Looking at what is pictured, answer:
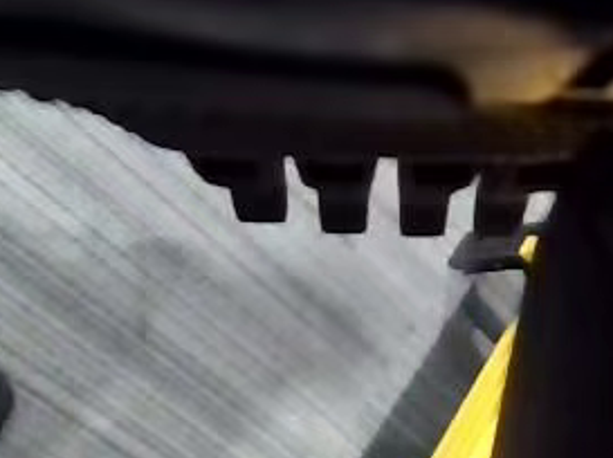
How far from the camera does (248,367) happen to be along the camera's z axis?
685 mm

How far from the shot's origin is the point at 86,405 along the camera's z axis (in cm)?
61.8

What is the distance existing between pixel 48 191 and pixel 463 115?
61.5cm

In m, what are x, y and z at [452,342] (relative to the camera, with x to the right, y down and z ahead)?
(0.179, 0.141, 0.796)

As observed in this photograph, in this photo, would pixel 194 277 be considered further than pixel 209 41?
Yes

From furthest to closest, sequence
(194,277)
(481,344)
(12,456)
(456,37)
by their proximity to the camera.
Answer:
(481,344), (194,277), (12,456), (456,37)

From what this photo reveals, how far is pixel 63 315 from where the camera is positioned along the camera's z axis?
62.0 centimetres

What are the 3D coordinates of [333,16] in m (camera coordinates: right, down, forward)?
(0.002, -0.015, 0.051)

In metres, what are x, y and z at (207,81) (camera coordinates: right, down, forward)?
(-0.008, -0.012, 0.059)

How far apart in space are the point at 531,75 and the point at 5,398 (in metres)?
0.622

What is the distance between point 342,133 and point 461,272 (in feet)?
2.550

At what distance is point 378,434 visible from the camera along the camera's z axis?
2.423ft

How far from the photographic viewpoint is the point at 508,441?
6.6 centimetres

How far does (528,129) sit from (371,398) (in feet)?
2.335

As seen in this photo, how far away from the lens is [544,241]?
0.061 m

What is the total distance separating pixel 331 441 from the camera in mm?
714

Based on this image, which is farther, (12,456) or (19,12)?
(12,456)

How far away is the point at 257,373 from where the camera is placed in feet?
2.257

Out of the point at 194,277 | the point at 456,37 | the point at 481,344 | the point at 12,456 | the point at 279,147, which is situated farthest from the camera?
the point at 481,344

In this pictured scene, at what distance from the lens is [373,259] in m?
0.765

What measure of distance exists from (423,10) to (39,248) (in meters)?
0.618

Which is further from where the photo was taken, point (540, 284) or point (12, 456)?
point (12, 456)

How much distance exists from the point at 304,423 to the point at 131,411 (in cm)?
17.6
